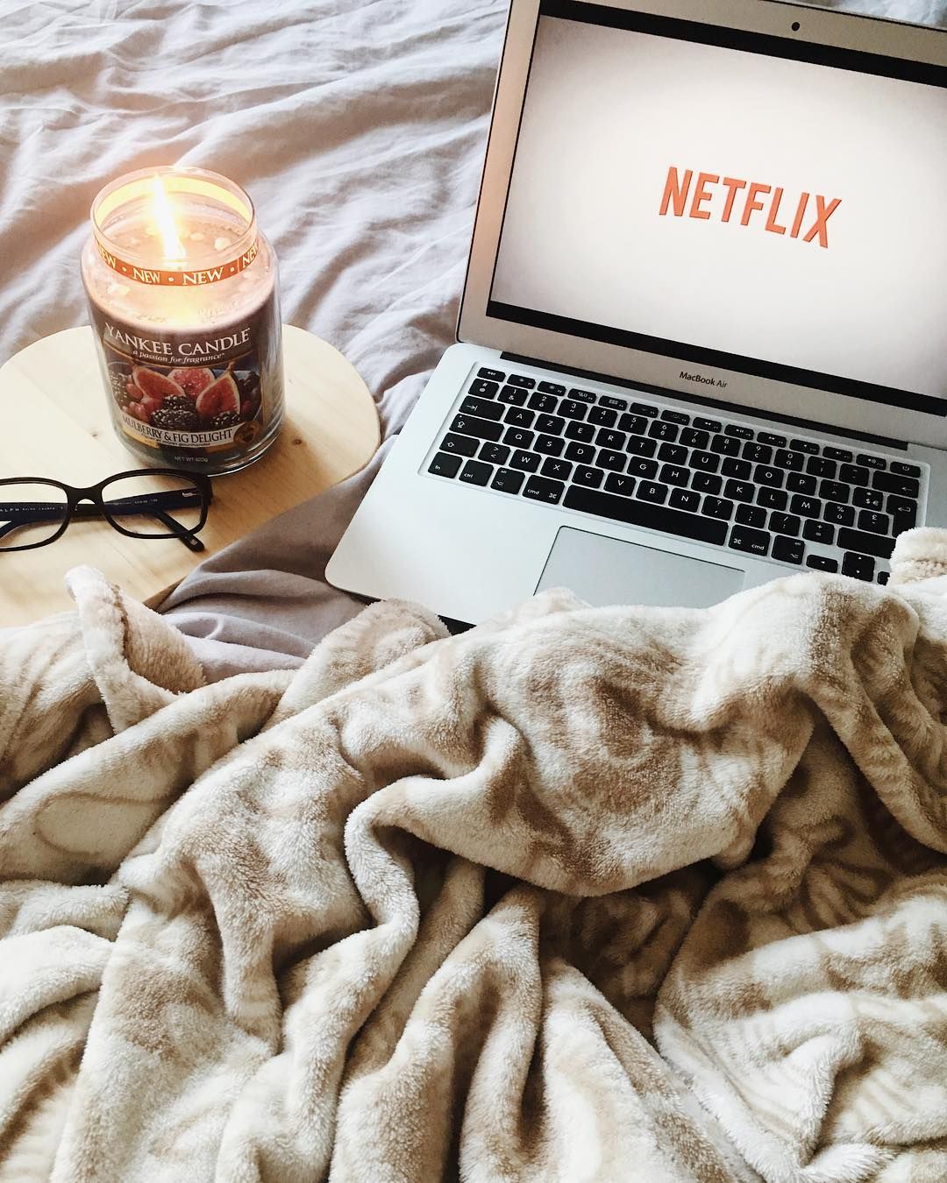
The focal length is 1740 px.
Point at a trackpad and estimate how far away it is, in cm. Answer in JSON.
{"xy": [633, 574], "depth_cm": 93.3}
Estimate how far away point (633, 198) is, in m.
0.961
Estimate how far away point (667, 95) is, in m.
0.932
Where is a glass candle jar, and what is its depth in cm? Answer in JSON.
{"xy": [186, 320], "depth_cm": 86.2}
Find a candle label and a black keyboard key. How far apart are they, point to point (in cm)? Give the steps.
Candle label: at (195, 384), depth ~ 88.4 cm
Black keyboard key: at (646, 514), depth ~ 95.5 cm
Gap across the image ~ 24.5 cm
Depth gap = 95.5 - 88.4 = 7.1 cm
Total distance = sqrt(gap across the image**2 + depth gap**2) = sqrt(24.5**2 + 7.1**2) = 25.5 cm
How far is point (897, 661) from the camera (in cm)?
75.7
